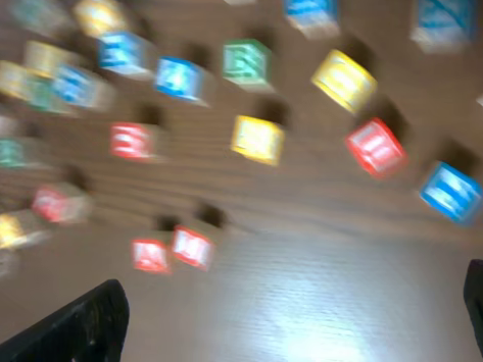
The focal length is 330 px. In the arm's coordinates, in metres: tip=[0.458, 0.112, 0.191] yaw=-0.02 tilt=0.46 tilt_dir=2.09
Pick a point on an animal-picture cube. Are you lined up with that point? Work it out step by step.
Animal-picture cube: at (373, 144)
Where the gripper would land: (342, 209)
Offset right in the image ≈ 0.025 m
Offset up in the image ≈ 0.055 m
Image right, in the arm's axes = (cos(yaw), sin(yaw)) = (cos(-0.02), sin(-0.02)) = (1.000, -0.020)
Image up, in the arm's axes = (-sin(yaw), cos(yaw)) = (0.020, 1.000)
Move = offset right × image right + offset up × image up = 0.025 × (1.000, -0.020) + 0.055 × (0.020, 1.000) = (0.026, 0.054) m
Target = tip + move = (0.458, 0.112) + (0.026, 0.054) = (0.484, 0.166) m
Distance to move = √(0.026² + 0.054²) = 0.060 m
Lined up (within 0.02 m)? 0.060 ≥ 0.02, so no
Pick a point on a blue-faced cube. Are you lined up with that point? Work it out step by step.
Blue-faced cube: at (452, 193)
Where the gripper would land: (342, 209)
Offset right in the image ≈ 0.081 m
Offset up in the image ≈ 0.020 m
Image right, in the arm's axes = (cos(yaw), sin(yaw)) = (cos(-0.02), sin(-0.02)) = (1.000, -0.020)
Image up, in the arm's axes = (-sin(yaw), cos(yaw)) = (0.020, 1.000)
Move = offset right × image right + offset up × image up = 0.081 × (1.000, -0.020) + 0.020 × (0.020, 1.000) = (0.081, 0.018) m
Target = tip + move = (0.458, 0.112) + (0.081, 0.018) = (0.539, 0.130) m
Distance to move = √(0.081² + 0.018²) = 0.083 m
Lined up (within 0.02 m)? 0.083 ≥ 0.02, so no
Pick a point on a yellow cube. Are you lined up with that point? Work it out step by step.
Yellow cube: at (257, 142)
Where the gripper would land: (342, 209)
Offset right in the image ≈ -0.065 m
Offset up in the image ≈ 0.057 m
Image right, in the arm's axes = (cos(yaw), sin(yaw)) = (cos(-0.02), sin(-0.02)) = (1.000, -0.020)
Image up, in the arm's axes = (-sin(yaw), cos(yaw)) = (0.020, 1.000)
Move = offset right × image right + offset up × image up = -0.065 × (1.000, -0.020) + 0.057 × (0.020, 1.000) = (-0.064, 0.058) m
Target = tip + move = (0.458, 0.112) + (-0.064, 0.058) = (0.394, 0.170) m
Distance to move = √((-0.064)² + 0.058²) = 0.086 m
Lined up (within 0.02 m)? 0.086 ≥ 0.02, so no
